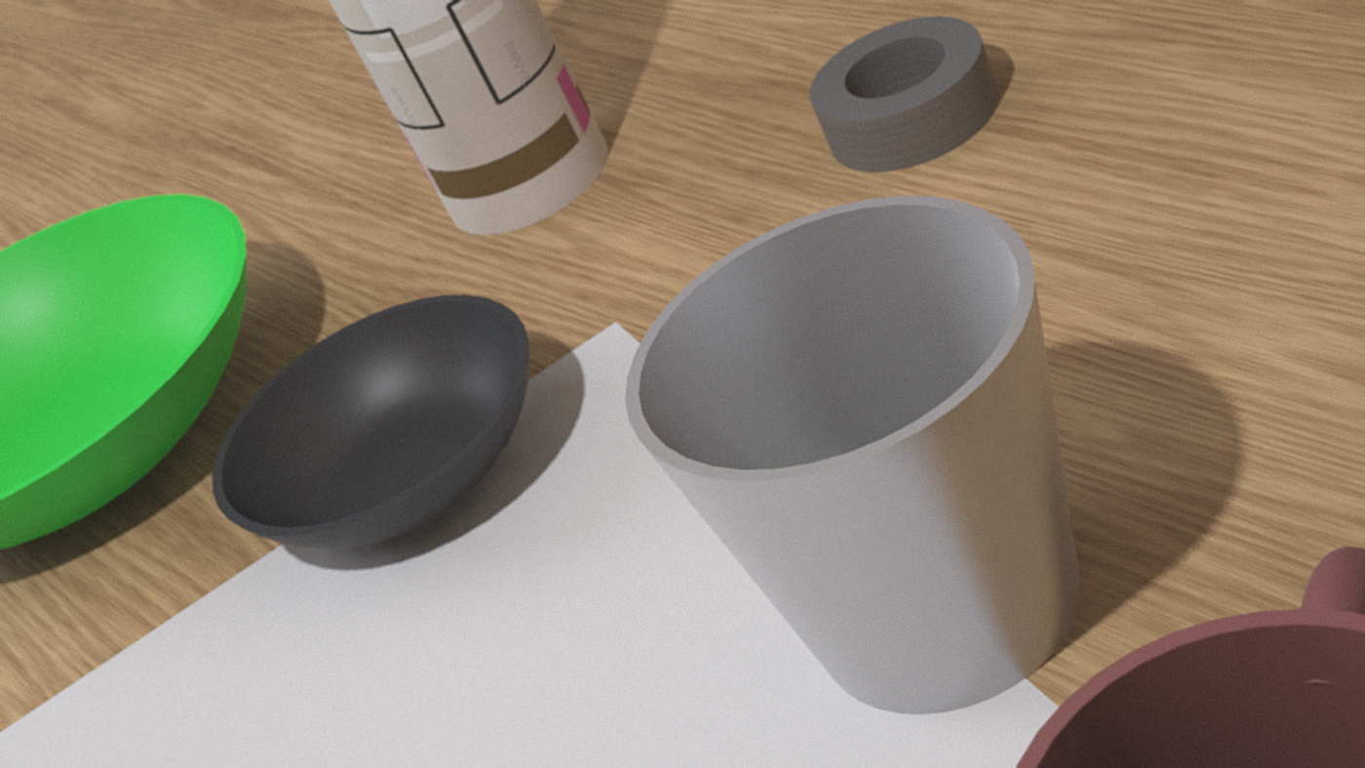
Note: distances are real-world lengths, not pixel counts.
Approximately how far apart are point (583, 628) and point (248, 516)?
0.365 ft

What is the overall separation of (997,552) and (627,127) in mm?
320

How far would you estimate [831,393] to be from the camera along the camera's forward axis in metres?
0.435

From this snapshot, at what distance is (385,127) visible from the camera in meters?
0.742

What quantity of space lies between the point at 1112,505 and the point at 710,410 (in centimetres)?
9.5

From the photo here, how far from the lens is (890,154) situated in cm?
57.5

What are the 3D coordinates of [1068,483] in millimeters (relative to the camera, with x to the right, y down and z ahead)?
(89, 23, 447)

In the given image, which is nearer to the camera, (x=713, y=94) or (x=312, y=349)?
(x=312, y=349)

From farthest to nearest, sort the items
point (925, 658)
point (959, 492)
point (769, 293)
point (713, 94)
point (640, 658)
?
point (713, 94) → point (640, 658) → point (769, 293) → point (925, 658) → point (959, 492)

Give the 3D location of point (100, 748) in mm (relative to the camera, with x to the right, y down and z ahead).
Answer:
(-154, 96, 513)

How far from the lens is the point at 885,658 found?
1.299 feet

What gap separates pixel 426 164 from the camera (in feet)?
2.092

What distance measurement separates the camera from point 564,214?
636 millimetres

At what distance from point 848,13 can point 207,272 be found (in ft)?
0.773

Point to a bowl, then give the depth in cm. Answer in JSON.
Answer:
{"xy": [376, 425], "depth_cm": 57.2}

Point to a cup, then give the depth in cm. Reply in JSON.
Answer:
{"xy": [909, 517], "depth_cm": 36.3}

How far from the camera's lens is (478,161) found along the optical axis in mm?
625

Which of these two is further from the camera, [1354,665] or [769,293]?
[769,293]

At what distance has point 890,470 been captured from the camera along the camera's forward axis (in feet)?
1.160
